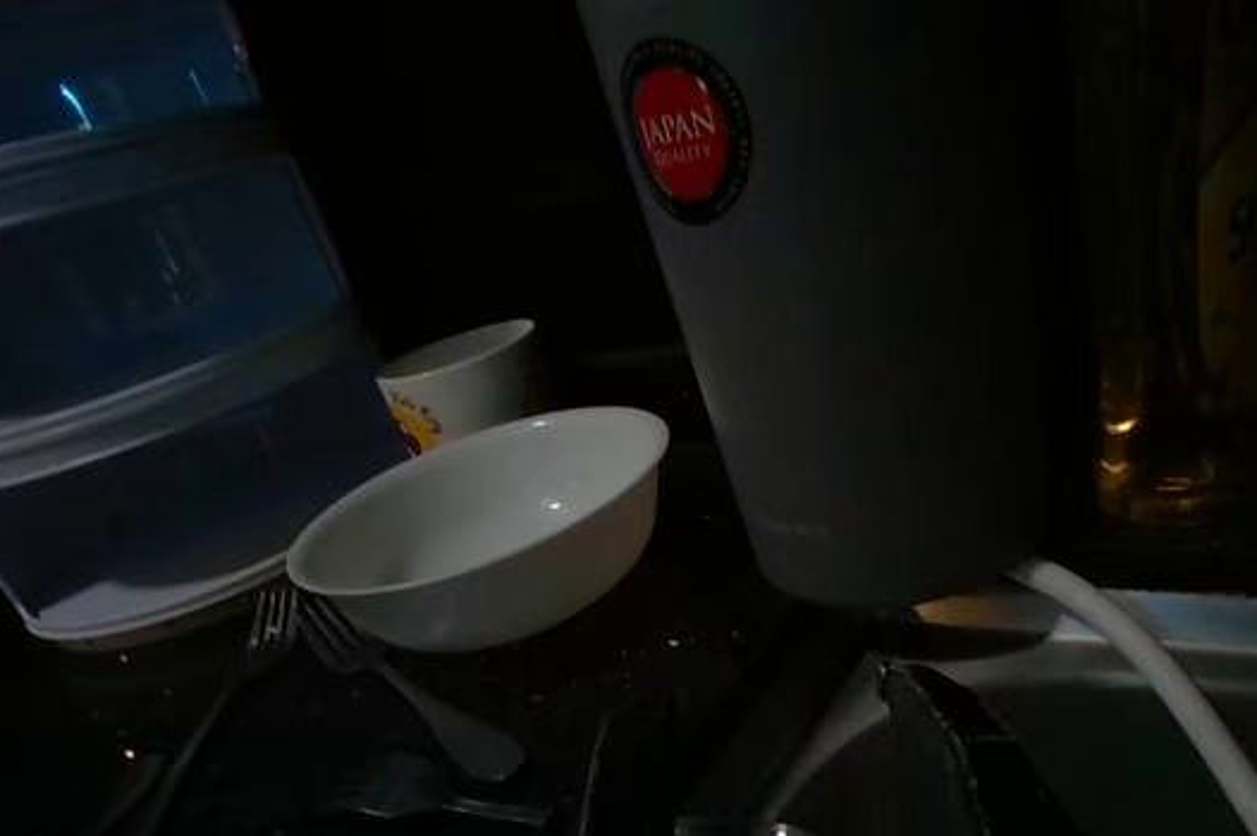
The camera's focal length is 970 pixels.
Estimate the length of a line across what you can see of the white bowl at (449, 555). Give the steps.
Actual size: about 12.2 cm
Endpoints: (336, 601), (655, 473)
Size in the image = sqrt((655 - 336)^2 + (601 - 473)^2) = 344 px
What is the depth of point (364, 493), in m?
0.42
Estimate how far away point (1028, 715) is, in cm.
31.0
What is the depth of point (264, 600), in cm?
46.0
